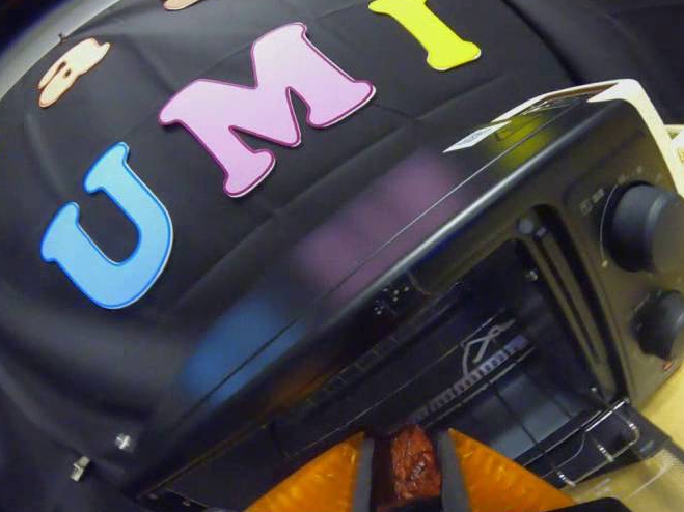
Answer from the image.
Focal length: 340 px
In camera coordinates, pixel (558,229) has a depth of nine centimetres.
Measured from the camera, pixel (295,183) is sixty centimetres away.
The real-world distance between pixel (622,476) and pixel (460,193) is approximately eighteen centimetres.
Looking through the camera, pixel (222,439) is about ten centimetres away.
The Euclidean distance from pixel (222,439) to pixel (295,183) measures fifty-five centimetres.
